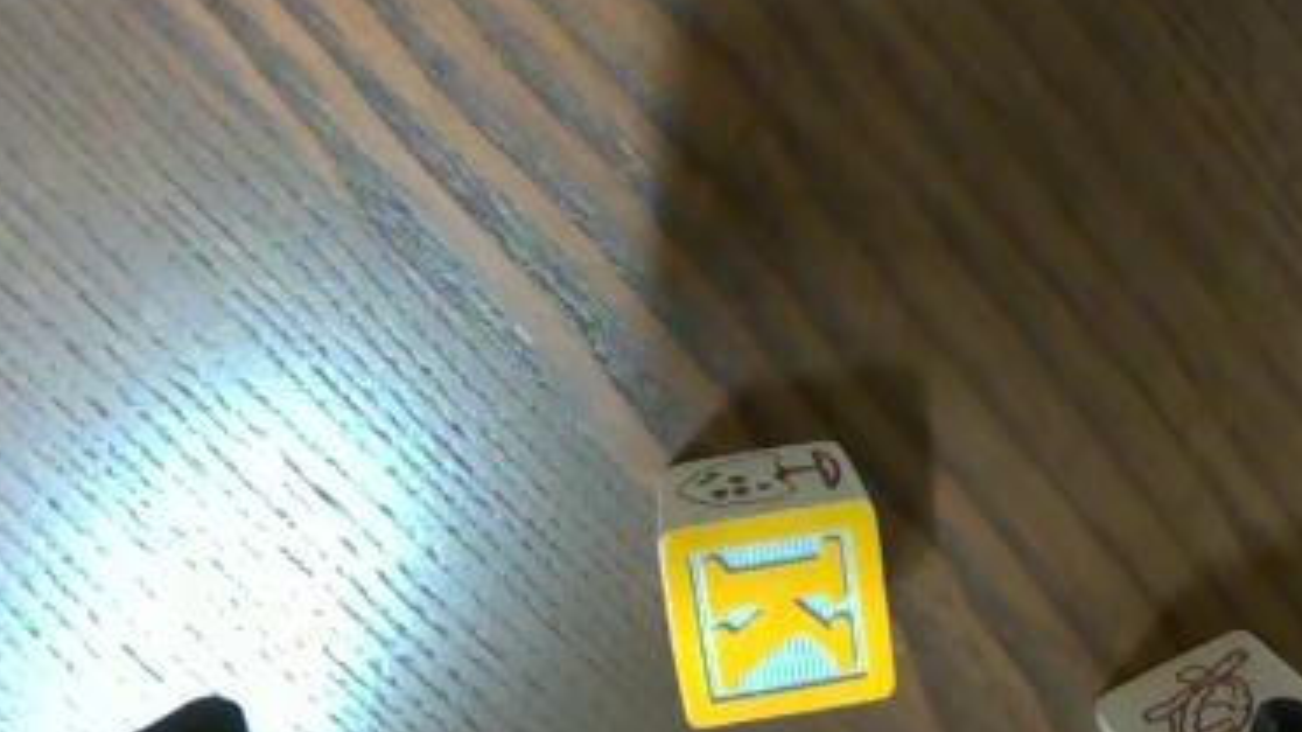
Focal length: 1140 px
(1) If someone behind the camera can't find the white cube near (x=1174, y=716), should I say check to the right or left of the wooden cube near (x=771, y=555)?
Solution: right
(2) If the arm is centered on the wooden cube near (x=771, y=555) and needs to be centered on the white cube near (x=1174, y=716), does it move right or left in the camera view?
Solution: right
(3) If you index the photo as a matrix with rows counted from the top, does the wooden cube near (x=771, y=555) sit in a later row than the white cube near (x=1174, y=716)?
Solution: no
